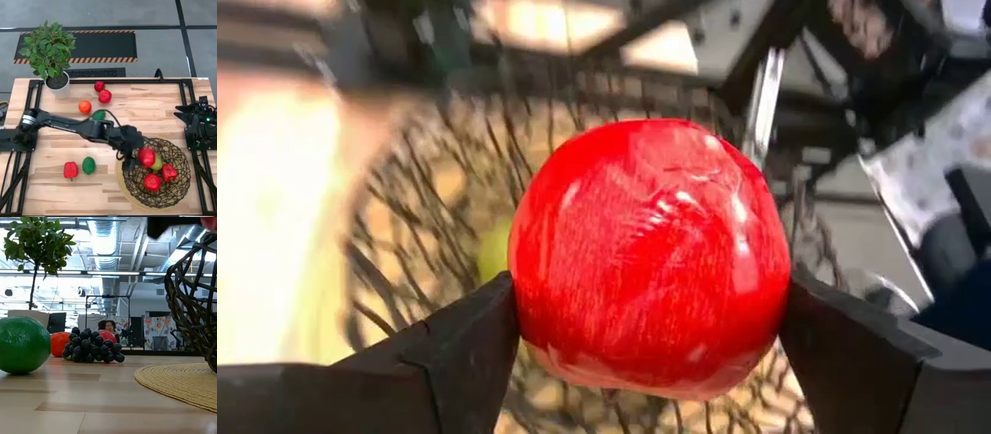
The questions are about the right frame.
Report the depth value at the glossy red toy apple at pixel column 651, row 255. 9 centimeters
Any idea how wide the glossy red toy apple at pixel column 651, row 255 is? 7 centimeters
